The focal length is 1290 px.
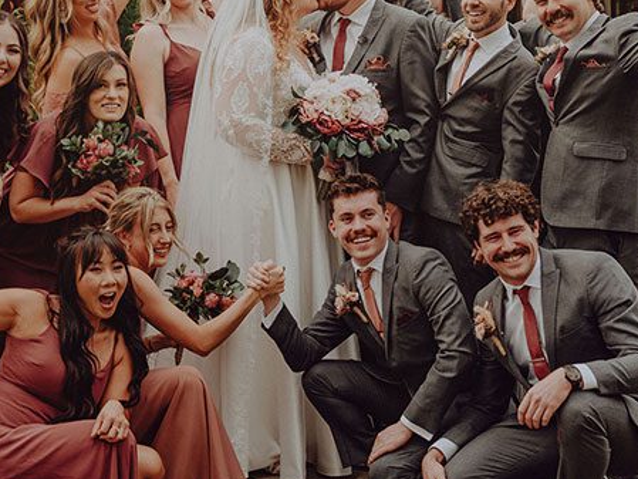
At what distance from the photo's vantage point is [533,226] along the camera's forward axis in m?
4.71

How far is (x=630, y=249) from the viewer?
519 centimetres

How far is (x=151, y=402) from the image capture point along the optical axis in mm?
4718

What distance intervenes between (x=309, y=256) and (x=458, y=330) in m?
0.90

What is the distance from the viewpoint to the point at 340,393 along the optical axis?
17.0 ft

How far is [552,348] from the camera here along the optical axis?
184 inches

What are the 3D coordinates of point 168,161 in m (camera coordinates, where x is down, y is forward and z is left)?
(-0.34, 5.61, 0.66)

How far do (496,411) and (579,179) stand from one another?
980 millimetres

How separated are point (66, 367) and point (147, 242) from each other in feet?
2.02

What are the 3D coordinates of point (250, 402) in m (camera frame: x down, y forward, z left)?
(0.68, 5.40, 0.28)

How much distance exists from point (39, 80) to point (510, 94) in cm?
210

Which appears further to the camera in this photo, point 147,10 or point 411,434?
point 147,10

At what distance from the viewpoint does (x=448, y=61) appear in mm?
5546

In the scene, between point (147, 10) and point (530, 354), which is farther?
point (147, 10)

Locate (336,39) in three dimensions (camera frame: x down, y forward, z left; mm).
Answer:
(-894, 5735, -76)

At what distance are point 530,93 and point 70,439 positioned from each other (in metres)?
2.34

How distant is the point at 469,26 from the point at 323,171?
2.84 ft

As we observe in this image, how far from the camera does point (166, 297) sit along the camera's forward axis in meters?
5.11

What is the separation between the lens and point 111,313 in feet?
15.0

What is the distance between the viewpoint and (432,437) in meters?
4.83

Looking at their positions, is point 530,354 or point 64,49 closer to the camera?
point 530,354
